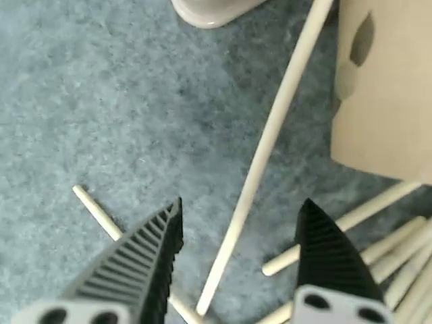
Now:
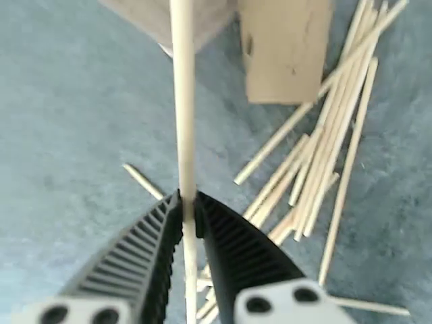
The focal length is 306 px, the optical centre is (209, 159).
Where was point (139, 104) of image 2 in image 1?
[83, 94]
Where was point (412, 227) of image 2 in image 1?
out of view
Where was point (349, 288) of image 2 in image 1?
out of view
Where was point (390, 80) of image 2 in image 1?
out of view
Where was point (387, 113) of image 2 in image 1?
out of view
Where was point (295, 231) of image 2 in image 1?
out of view
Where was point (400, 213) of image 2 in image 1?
out of view
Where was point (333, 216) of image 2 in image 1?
out of view
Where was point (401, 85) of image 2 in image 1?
out of view
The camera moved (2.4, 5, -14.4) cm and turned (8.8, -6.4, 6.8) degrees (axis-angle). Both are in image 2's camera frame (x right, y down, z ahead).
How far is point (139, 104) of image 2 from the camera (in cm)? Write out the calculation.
Match in image 1: (83, 94)
Lens distortion: small
Corrected for the turn = (83, 94) rotated by (-8.8, 6.4, -6.8) degrees = (119, 156)
Parallax in y = 156 - 104 = 52 px
Pixels from centre = 156 - 159 = -3 px
Depth = (focal length · move down - pixels from centre · move ahead) / parallax = (306 · 5 - (-3) · (-14.4)) / 52 = (1530 - 43.2) / 52 = 1486.8 / 52 = 28.6 cm
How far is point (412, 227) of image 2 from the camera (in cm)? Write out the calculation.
Match in image 1: out of view, so can't triangulate
Estimated depth ≈ 25.3 cm
